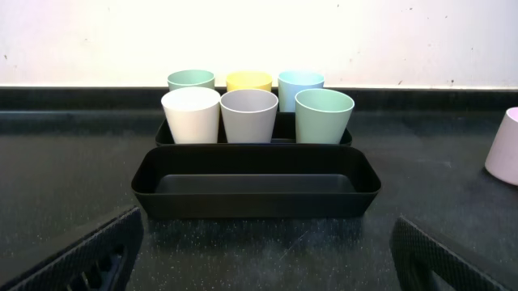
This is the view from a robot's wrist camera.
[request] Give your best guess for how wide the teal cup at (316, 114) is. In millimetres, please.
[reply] 65 mm.
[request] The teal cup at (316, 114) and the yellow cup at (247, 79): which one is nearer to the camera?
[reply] The teal cup.
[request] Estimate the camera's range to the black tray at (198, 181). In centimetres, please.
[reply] 33.2 cm.
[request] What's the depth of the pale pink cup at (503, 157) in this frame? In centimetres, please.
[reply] 33.1 cm.
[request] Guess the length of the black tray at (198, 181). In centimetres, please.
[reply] 26.1 cm.
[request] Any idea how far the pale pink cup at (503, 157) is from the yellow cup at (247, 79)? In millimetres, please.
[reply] 360 mm.
